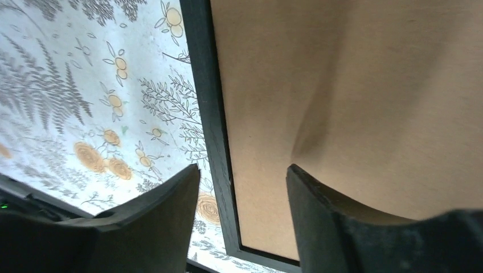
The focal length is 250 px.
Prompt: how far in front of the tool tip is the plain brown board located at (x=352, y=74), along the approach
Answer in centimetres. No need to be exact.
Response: 2 cm

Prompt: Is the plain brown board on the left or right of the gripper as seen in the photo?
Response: right

